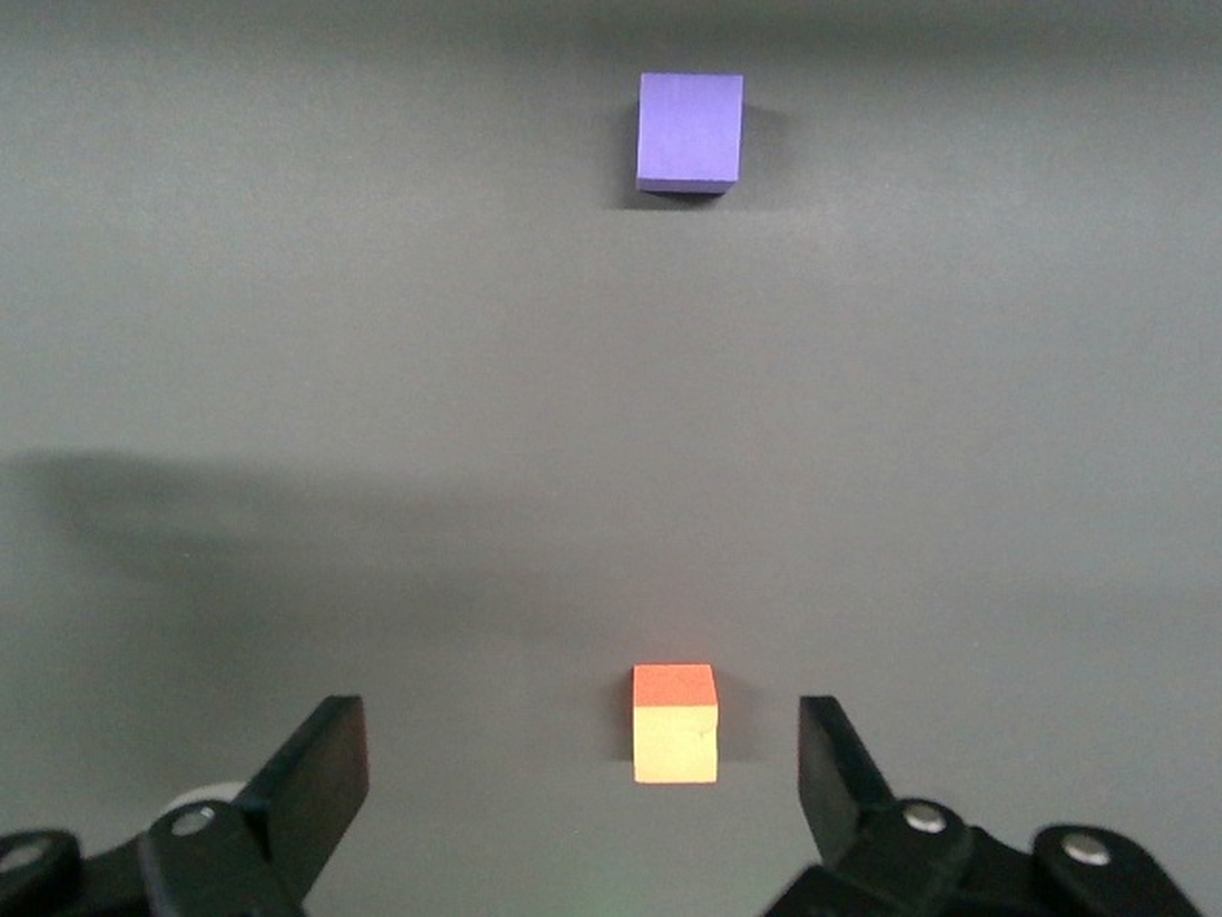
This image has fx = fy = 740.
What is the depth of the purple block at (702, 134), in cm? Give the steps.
True size ≈ 6.2 cm
Edge pixels: (639, 132), (742, 136)
Size in the image = sqrt((742 - 639)^2 + (136 - 132)^2) = 103 px
Distance = focal length * true size / size in the image = 740 * 6.2 / 103 = 44.5 cm
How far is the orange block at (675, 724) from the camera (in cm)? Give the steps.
True size ≈ 8.7 cm
Edge pixels: (675, 663), (675, 784)
Size in the image = 784 - 663 = 121 px
Distance = focal length * true size / size in the image = 740 * 8.7 / 121 = 53.2 cm
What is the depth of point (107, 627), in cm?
59.3
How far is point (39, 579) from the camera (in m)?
0.585
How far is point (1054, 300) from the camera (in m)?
0.515
